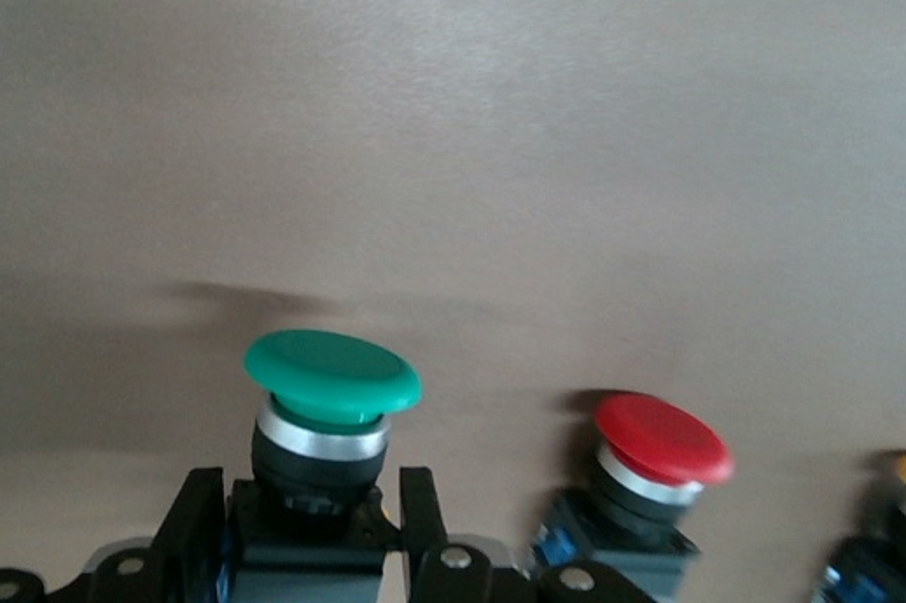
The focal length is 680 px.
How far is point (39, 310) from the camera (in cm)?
17.6
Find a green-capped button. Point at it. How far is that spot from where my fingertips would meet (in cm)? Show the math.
Where the fingertips would meet: at (309, 502), depth ≈ 16.4 cm
Green-capped button: at (336, 380), depth ≈ 13.2 cm
Ahead = object depth − fingertip depth = 13.2 − 16.4 = -3.2 cm
Right of the fingertips ≈ 0.7 cm
Down from the fingertips ≈ -3.6 cm
Total distance = √(ahead² + right² + down²) = √((-3.2)² + 0.7² + (-3.6)²) = 4.9 cm
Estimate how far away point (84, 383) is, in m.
0.184
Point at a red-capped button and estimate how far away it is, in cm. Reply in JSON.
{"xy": [655, 437], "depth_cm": 19.0}
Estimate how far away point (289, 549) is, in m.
0.133
